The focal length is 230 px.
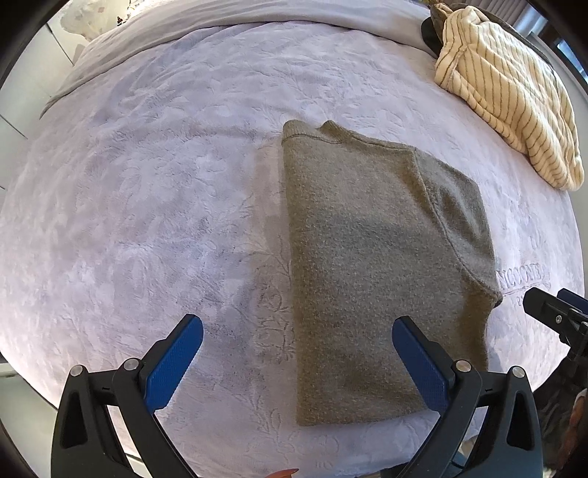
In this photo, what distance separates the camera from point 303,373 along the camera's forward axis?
155mm

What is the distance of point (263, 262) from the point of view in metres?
0.214

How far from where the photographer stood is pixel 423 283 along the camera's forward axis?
0.171 m

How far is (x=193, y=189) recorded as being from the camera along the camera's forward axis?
0.737ft

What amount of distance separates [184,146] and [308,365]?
26.9cm

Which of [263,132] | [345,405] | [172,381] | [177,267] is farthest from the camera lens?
[263,132]

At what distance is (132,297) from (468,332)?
1.073 ft

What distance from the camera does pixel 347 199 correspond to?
0.188 m

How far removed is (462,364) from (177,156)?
1.013ft

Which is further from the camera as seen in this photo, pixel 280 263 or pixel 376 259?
pixel 280 263

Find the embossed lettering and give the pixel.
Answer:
(523, 277)

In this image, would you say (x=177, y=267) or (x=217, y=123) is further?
(x=217, y=123)

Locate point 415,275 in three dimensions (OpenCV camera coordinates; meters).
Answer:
(0.101, 0.021, 0.173)

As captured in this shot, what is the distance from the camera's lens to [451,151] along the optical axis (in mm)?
252

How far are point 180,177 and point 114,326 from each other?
0.179 metres

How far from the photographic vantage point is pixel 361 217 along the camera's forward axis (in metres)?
0.184

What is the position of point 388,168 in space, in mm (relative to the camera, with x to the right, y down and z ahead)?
(94, -84, 208)

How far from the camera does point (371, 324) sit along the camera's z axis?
0.162 meters
